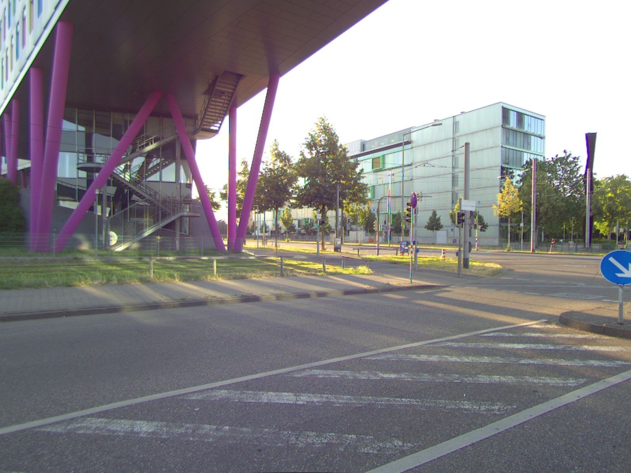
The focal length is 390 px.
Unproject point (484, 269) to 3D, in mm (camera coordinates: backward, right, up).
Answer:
(-19285, 8254, -1546)

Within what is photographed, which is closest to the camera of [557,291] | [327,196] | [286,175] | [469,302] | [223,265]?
[469,302]

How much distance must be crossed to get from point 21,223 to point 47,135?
37.3 ft

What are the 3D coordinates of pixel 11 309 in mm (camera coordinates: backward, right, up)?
(-7341, -5934, -1372)

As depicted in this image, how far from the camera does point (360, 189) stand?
40.7 meters

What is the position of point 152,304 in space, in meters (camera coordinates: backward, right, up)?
(-8.70, -3.73, -1.48)

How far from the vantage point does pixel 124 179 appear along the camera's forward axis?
30224 mm

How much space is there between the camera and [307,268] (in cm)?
1783

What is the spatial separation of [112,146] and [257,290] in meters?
22.8

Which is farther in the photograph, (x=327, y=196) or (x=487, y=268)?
(x=327, y=196)

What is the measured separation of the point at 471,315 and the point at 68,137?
35244 millimetres

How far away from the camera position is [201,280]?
12.2 meters

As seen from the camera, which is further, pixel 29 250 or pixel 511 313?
pixel 29 250

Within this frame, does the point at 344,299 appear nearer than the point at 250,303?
No

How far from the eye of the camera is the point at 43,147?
21.8 m

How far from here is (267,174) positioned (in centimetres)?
4875

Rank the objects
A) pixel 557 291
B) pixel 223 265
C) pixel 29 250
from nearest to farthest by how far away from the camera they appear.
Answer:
pixel 557 291 → pixel 223 265 → pixel 29 250

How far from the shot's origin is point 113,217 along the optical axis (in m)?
33.4

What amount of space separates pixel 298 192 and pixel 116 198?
1715 centimetres

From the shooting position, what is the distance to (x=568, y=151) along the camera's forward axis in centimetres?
6901

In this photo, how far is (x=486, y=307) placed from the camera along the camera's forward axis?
9.17m

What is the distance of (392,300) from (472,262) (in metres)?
14.2

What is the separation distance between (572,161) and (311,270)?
69.4 metres
